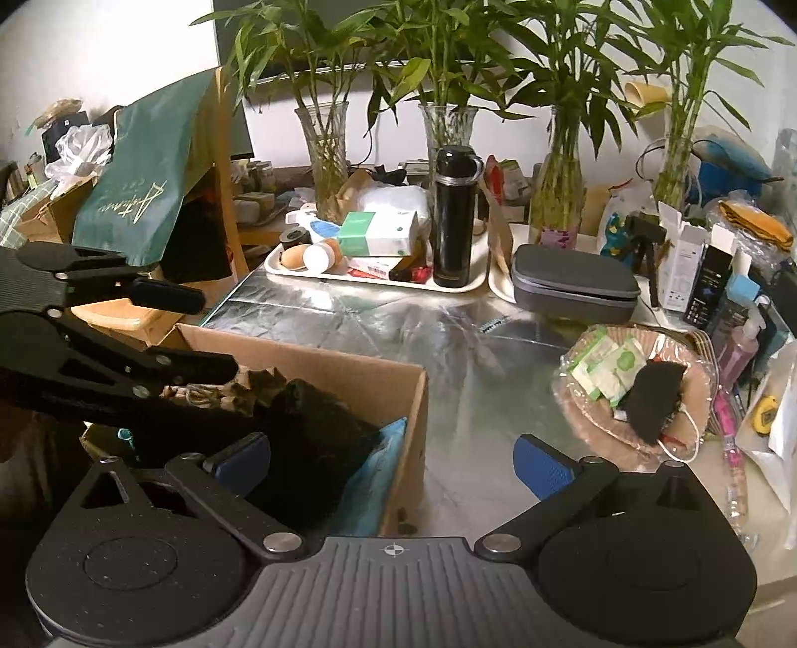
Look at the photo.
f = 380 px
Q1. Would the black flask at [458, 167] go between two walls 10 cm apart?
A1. yes

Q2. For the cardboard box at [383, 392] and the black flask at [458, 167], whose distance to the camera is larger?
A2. the black flask

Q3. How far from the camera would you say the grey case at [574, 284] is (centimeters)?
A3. approx. 48.9 cm

